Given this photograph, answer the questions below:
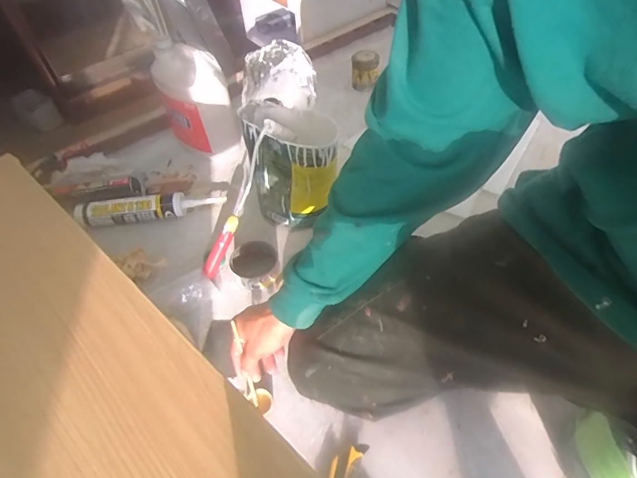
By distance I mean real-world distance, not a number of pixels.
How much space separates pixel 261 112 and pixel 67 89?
4.631 feet

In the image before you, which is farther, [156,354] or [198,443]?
[156,354]

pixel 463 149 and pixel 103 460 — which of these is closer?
pixel 103 460

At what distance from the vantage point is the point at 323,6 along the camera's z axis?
4.180 ft

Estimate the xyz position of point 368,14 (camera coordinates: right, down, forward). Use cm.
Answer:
(16.4, -73.2, 136.9)

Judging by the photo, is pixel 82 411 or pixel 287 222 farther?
pixel 287 222

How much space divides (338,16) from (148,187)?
83.4 cm

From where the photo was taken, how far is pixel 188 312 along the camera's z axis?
0.723 m

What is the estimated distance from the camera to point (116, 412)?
274 mm

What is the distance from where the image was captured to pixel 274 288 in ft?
2.489

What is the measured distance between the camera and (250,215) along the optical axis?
897 millimetres

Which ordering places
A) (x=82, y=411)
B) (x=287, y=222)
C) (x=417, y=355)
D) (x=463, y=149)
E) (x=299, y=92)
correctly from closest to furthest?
1. (x=82, y=411)
2. (x=463, y=149)
3. (x=417, y=355)
4. (x=299, y=92)
5. (x=287, y=222)

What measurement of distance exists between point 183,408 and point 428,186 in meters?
0.290

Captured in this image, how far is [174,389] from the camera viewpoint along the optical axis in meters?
0.285

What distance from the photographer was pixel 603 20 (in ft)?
0.750

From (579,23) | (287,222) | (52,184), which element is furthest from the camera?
(52,184)

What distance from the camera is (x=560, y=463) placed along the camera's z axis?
22.17 inches

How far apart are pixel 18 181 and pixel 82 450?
1.017 feet

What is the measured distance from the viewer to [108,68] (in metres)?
1.917

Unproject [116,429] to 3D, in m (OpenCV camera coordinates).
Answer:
(-0.128, 0.121, 0.267)

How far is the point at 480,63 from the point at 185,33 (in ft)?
5.796

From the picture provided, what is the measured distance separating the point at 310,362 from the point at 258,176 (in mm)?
392

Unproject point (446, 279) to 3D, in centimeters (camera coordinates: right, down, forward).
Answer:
(13.9, 4.4, 45.6)
